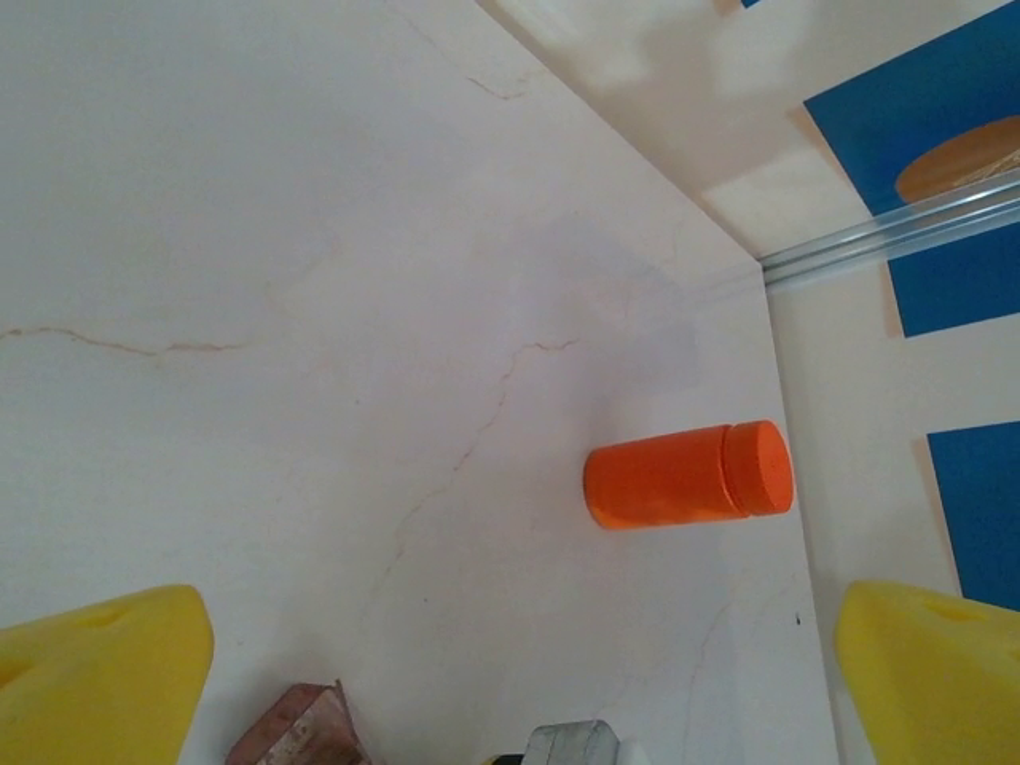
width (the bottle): 5 cm
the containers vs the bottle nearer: the containers
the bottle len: 12 cm
